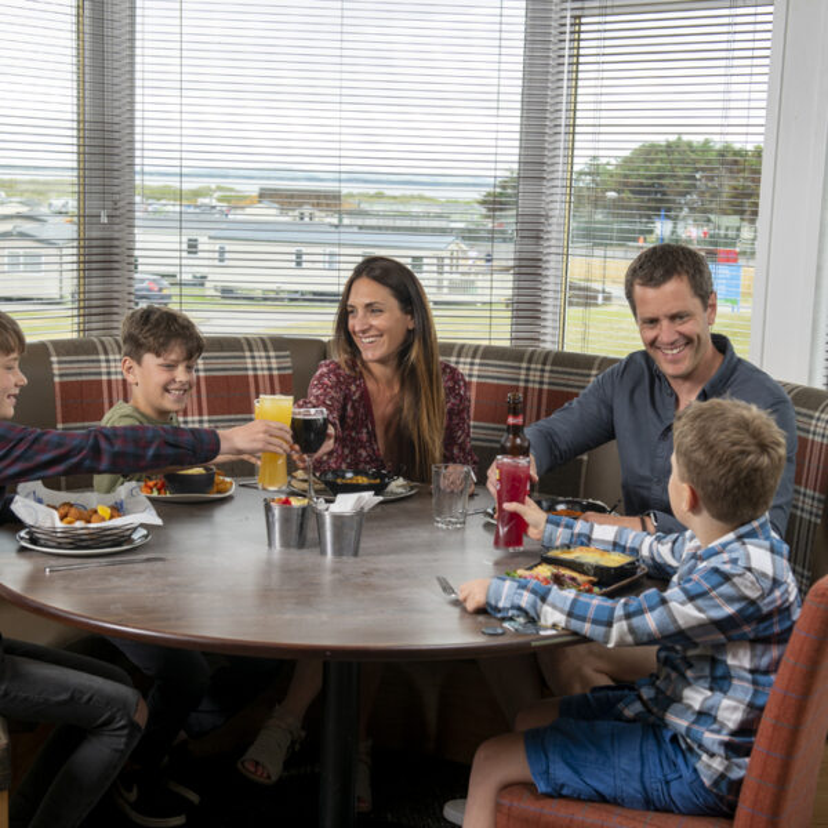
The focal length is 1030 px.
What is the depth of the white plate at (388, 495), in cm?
239.3
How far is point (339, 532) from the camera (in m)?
1.900
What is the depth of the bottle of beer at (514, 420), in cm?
209.4
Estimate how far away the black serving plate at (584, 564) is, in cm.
180.0
